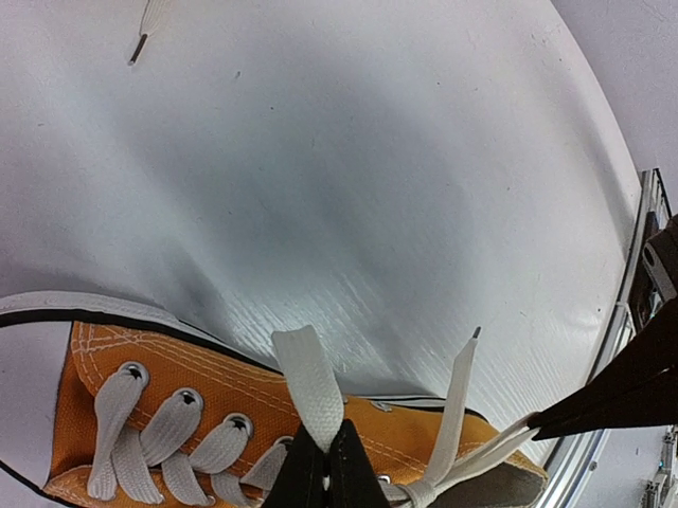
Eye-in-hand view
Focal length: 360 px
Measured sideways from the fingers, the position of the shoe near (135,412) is 5 centimeters to the left.
